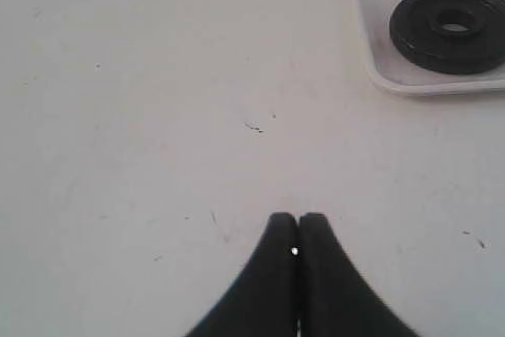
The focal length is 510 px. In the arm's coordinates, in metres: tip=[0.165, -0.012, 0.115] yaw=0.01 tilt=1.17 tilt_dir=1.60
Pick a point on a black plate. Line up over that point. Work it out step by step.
Black plate: pixel (456, 29)
Going straight down, the gripper lands: below the picture
Error right in the picture: about 0.117 m
Error up in the picture: about 0.251 m
Picture right, in the arm's axes = (cos(yaw), sin(yaw)) = (cos(0.01), sin(0.01)) = (1.000, 0.010)
Picture up, in the arm's axes = (-sin(yaw), cos(yaw)) = (-0.010, 1.000)
Move = error right * picture right + error up * picture up = 0.117 * (1.000, 0.010) + 0.251 * (-0.010, 1.000) = (0.114, 0.252) m
New position = tip + move = (0.165, -0.012) + (0.114, 0.252) = (0.279, 0.240) m
Distance to move = sqrt(0.114^2 + 0.252^2) = 0.277 m
Lined up to begin with (within 0.02 m)? 0.277 >= 0.02, so no
